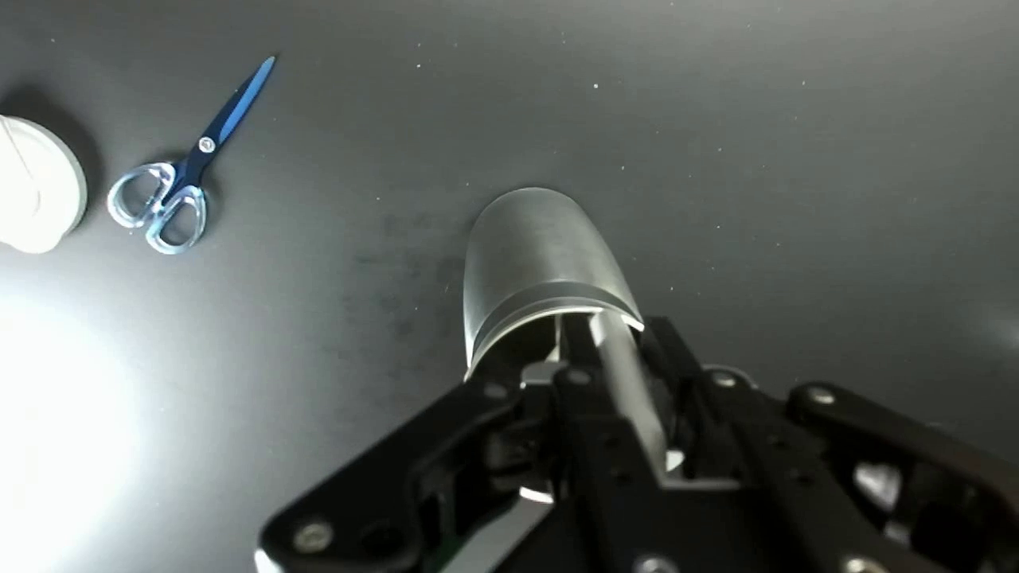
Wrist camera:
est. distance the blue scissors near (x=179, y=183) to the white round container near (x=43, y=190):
8.9 centimeters
